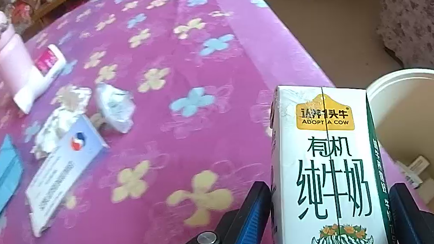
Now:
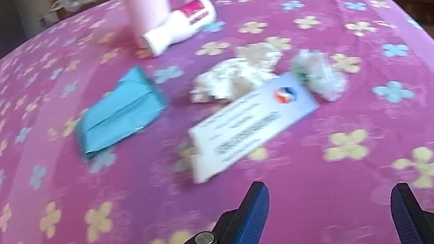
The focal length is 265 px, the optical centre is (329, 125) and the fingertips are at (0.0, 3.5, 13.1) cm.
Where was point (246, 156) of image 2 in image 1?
[62, 206]
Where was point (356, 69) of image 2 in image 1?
[162, 84]
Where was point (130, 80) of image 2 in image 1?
[5, 148]
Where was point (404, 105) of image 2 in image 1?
[199, 116]
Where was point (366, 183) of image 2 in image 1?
[141, 224]
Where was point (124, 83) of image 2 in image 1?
[1, 151]
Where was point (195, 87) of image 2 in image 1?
[33, 147]
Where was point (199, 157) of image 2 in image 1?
[32, 214]
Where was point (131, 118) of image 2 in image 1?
[7, 183]
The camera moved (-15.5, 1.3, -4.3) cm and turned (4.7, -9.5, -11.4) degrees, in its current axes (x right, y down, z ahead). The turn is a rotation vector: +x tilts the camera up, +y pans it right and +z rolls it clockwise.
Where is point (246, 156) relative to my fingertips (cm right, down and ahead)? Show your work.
Match in image 1: (62, 206)
Lens distortion: too large to triangulate
Depth by eye ≈ 21.5 cm
Right of the camera ≈ -7.0 cm
Down from the camera ≈ 2.6 cm
From the fingertips = (right, down, depth) − fingertips = (-7.0, 2.6, 21.5) − (0.0, 3.5, 13.1) = (-7.0, -0.9, 8.4) cm
If I closed now, would that point be between the fingertips? no
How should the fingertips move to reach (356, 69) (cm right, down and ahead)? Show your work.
Match in image 1: (162, 84)
Lens distortion: too large to triangulate
Depth by eye ≈ 30.6 cm
Right of the camera ≈ 3.2 cm
Down from the camera ≈ -6.6 cm
From the fingertips = (right, down, depth) − fingertips = (3.2, -6.6, 30.6) − (0.0, 3.5, 13.1) = (3.2, -10.1, 17.5) cm
If I closed now, would that point be between the fingertips? no
